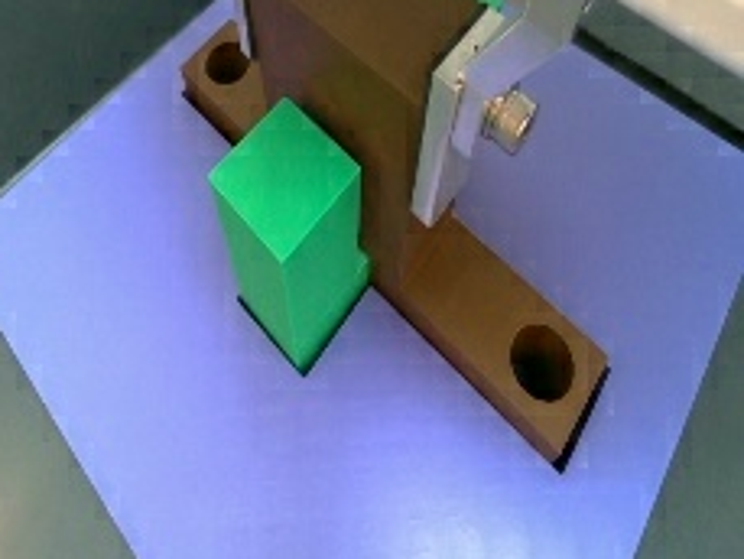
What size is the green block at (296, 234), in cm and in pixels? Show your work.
Real size ≈ 6.1 cm
Edge pixels: (222, 160), (355, 294)
Apparent size = sqrt((355 - 222)^2 + (294 - 160)^2) = 189 px
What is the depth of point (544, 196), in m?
0.194
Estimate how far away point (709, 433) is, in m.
0.207
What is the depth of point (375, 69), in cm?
12.0
